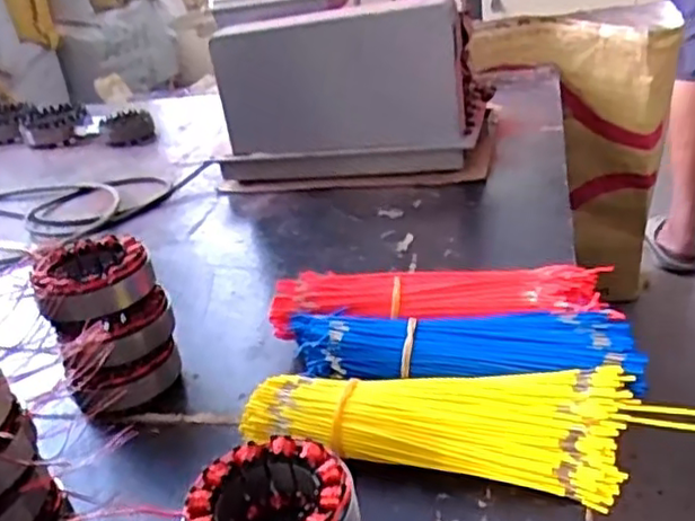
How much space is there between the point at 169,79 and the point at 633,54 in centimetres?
198.9

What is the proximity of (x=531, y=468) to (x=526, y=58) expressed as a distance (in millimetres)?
998

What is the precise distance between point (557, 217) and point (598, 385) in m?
0.335

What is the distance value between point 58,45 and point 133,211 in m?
1.525

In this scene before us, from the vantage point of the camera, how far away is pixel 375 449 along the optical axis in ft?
1.538

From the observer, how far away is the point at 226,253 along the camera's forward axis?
81.3 cm

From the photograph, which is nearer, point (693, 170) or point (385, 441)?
point (385, 441)

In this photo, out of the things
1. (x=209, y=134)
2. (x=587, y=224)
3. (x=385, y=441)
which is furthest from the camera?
(x=587, y=224)

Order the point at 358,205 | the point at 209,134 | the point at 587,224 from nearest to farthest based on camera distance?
the point at 358,205, the point at 209,134, the point at 587,224

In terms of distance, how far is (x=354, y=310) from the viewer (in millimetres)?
590

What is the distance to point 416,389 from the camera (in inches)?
19.23

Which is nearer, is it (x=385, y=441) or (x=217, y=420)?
(x=385, y=441)

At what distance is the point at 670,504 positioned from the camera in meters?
1.112

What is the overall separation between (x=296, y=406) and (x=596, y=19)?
98.3 cm

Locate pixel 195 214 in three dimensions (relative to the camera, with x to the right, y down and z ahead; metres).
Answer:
(-0.190, -0.057, 0.931)

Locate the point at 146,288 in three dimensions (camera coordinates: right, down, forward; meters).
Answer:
(-0.154, 0.021, 0.568)

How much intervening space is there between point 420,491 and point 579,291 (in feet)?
0.695

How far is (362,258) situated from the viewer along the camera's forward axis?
747 millimetres

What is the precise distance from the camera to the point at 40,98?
2.094m

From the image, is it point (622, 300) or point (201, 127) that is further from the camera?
point (622, 300)

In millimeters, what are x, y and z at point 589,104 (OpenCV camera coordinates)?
(434, -280, 1314)

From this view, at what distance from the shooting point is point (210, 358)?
63.2cm

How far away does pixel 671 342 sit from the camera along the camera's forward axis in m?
1.446
